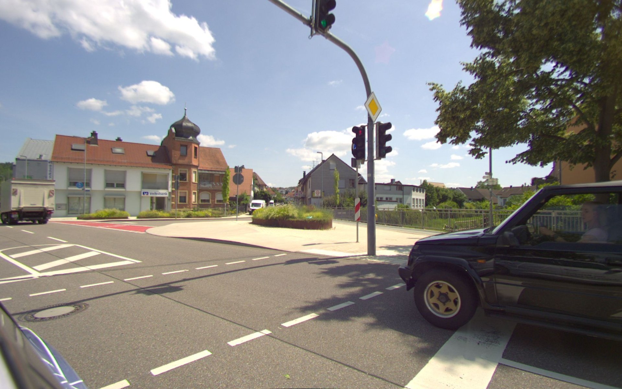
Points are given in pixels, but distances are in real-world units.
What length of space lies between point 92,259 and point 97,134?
128 feet

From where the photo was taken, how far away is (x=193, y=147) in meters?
43.8

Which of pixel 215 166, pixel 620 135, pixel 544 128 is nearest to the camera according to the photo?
pixel 620 135

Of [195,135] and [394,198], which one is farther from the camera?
[394,198]

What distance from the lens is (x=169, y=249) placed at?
33.7 feet

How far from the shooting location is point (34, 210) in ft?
72.5

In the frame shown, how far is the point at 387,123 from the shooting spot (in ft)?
26.8

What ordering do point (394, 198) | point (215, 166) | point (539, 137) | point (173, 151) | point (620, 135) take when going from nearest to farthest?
point (620, 135)
point (539, 137)
point (173, 151)
point (215, 166)
point (394, 198)

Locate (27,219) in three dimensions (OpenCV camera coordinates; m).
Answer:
(-18.90, 1.73, 21.92)

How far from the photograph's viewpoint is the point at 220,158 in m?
51.5

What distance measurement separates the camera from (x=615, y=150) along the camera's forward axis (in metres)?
7.69

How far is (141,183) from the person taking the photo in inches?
1568

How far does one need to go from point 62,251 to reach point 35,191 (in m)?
16.8

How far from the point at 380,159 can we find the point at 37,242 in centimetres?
1301

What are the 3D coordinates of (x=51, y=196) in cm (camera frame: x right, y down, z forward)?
(-1801, 25, 2285)

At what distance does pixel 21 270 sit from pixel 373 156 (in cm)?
858

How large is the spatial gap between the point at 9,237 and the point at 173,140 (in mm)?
29344

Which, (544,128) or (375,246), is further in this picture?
(375,246)

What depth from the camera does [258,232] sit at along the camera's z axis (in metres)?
14.0

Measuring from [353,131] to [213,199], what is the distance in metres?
40.4

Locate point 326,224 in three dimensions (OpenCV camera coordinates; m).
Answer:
(1.06, 1.63, 17.20)

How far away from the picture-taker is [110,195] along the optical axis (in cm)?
3827

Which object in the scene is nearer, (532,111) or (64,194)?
(532,111)
